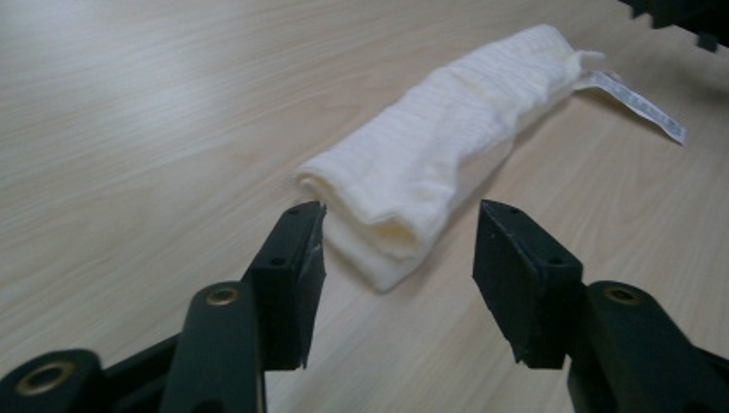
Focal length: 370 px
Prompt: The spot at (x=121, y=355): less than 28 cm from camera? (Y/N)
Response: Y

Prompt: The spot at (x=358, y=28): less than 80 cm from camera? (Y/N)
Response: Y

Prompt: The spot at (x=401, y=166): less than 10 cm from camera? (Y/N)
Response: N

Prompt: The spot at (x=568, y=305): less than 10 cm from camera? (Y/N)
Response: Y

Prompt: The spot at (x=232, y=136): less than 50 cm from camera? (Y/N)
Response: Y

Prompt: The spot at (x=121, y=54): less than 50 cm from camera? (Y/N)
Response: Y

